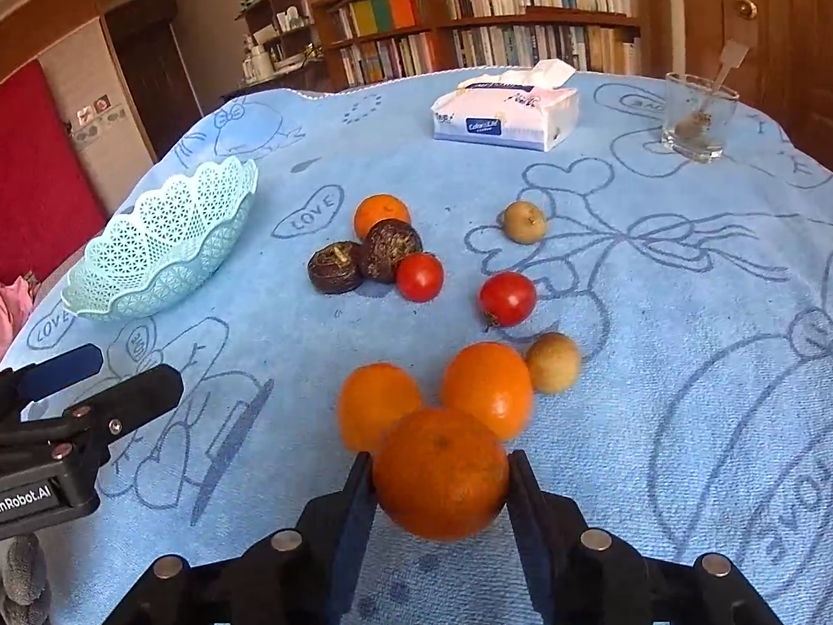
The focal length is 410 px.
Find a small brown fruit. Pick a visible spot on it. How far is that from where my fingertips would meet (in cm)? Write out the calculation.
Where the fingertips would meet: pixel (444, 470), depth ≈ 12.9 cm
Small brown fruit: pixel (553, 362), depth ≈ 16.7 cm
Forward = object depth − fingertip depth = 16.7 − 12.9 = 3.8 cm
Right of the fingertips ≈ 4.5 cm
Down from the fingertips ≈ -3.4 cm
Distance = √(forward² + right² + down²) = √(3.8² + 4.5² + (-3.4)²) = 6.8 cm
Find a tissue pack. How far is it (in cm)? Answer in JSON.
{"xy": [504, 115], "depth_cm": 32.3}
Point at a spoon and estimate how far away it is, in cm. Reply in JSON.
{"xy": [699, 117], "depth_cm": 26.8}
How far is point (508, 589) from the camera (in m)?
0.125
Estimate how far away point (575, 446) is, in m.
0.160
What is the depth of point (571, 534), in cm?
8.0
